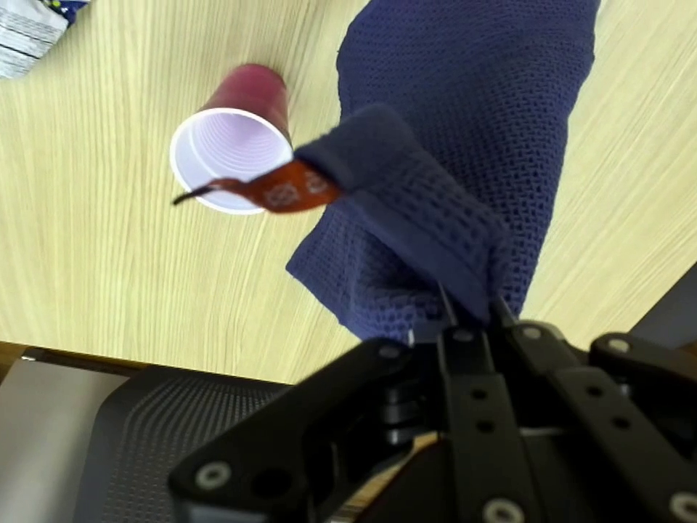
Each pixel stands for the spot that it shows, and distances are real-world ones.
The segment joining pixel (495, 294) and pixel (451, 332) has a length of 2.4 cm.
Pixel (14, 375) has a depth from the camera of 169.1 cm.
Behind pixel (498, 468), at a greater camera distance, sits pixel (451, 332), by 4.9 cm.
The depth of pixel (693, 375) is 10.6 cm.
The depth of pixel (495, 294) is 14.3 cm.
